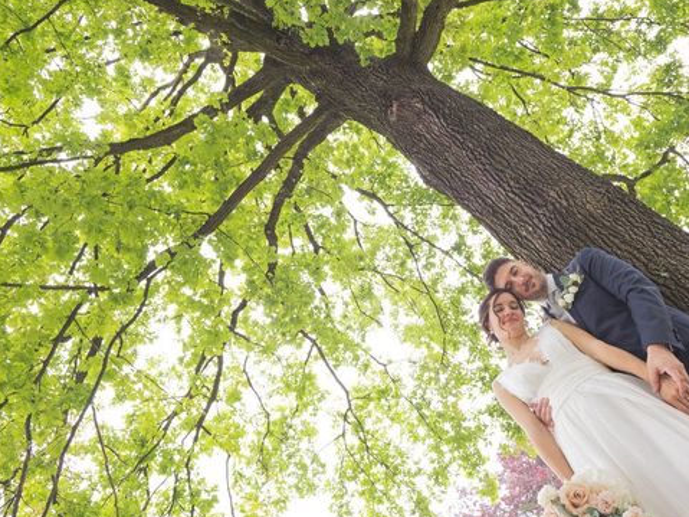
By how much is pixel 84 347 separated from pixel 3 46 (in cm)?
269

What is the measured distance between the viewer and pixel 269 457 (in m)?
6.00

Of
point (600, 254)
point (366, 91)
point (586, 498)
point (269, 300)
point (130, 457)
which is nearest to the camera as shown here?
point (586, 498)

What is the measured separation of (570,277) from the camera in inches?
84.0

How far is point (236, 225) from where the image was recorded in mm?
5057

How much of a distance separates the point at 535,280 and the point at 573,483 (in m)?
1.08

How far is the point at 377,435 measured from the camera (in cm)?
639

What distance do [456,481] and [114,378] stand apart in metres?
4.45

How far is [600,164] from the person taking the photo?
17.0ft

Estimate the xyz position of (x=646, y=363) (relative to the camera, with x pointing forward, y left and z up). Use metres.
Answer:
(1.82, -1.21, -0.42)

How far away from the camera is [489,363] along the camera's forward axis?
5.97m

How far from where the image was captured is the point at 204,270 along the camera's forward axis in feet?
12.6

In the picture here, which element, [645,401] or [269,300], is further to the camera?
[269,300]

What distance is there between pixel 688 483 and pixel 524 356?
1.02m

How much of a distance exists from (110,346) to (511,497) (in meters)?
11.4

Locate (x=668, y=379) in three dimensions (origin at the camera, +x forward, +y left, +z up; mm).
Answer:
(1700, -1215, -454)

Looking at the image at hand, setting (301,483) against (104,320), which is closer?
(104,320)

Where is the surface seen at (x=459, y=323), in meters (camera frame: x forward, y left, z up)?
(6.18, -1.53, -0.86)

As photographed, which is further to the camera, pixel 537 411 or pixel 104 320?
pixel 104 320

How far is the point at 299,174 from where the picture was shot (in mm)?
5135

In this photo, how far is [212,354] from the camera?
14.9 ft

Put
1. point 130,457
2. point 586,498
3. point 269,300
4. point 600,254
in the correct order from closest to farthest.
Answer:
point 586,498 → point 600,254 → point 269,300 → point 130,457

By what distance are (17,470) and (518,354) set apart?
13.6ft
